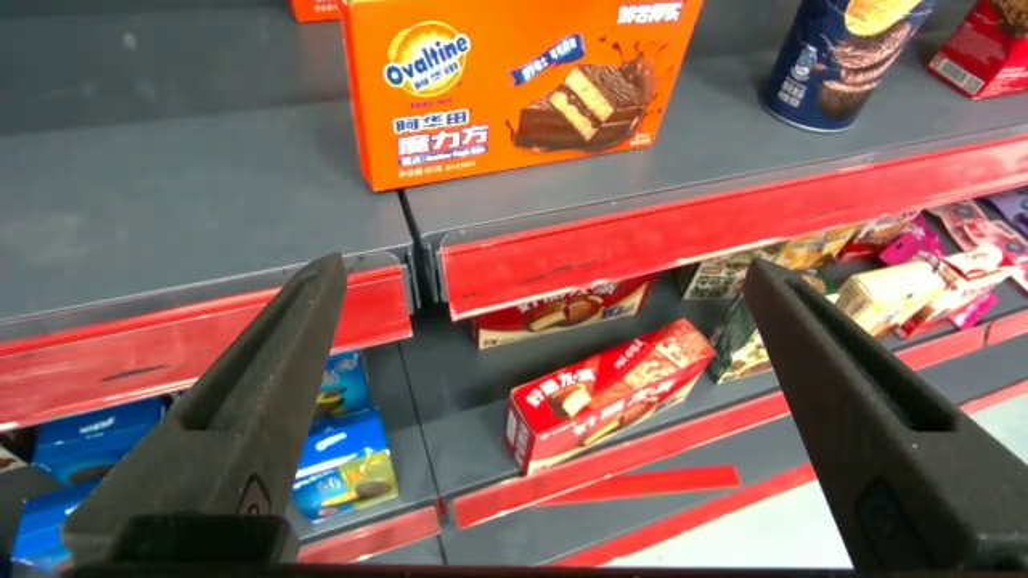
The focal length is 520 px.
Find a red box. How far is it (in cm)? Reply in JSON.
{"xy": [595, 398], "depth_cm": 53.6}
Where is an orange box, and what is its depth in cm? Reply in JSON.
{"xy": [501, 85], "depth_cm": 25.1}
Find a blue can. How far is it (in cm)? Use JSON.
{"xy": [847, 37], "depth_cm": 29.7}
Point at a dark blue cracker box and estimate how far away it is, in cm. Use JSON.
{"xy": [344, 482], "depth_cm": 49.2}
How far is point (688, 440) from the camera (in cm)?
66.4
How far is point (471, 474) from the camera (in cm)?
58.6
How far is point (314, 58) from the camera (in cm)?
35.8
